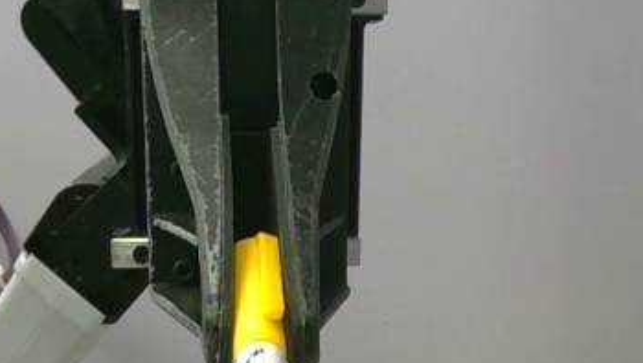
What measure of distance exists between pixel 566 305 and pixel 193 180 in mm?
613

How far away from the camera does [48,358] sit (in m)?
0.407

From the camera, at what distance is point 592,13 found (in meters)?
0.678

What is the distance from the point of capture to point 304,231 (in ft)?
0.621

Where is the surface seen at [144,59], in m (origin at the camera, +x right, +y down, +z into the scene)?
(-0.051, -0.035, 0.235)

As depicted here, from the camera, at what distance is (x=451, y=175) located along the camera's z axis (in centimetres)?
71.4

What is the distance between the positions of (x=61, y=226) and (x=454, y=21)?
0.422 meters

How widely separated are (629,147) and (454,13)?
0.189 m

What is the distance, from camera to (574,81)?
691mm

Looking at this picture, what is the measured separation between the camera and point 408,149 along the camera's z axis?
70.9 centimetres

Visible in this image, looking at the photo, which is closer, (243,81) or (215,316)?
(215,316)

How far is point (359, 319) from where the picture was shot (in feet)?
2.468

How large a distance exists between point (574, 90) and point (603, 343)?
24.0 centimetres

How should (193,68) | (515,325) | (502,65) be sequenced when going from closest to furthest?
(193,68) → (502,65) → (515,325)

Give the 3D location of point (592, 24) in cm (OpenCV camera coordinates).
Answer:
(21.7, -12.4, 67.9)

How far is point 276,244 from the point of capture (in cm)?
19.2

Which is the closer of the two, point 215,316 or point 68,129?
point 215,316

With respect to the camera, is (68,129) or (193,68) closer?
(193,68)

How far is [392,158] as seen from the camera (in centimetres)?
71.1

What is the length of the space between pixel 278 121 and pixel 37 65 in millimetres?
520

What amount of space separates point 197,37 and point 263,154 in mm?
37

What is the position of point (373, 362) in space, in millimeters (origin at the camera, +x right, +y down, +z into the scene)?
(50, 175, 761)

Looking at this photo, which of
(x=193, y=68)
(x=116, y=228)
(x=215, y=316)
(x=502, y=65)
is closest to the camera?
(x=215, y=316)
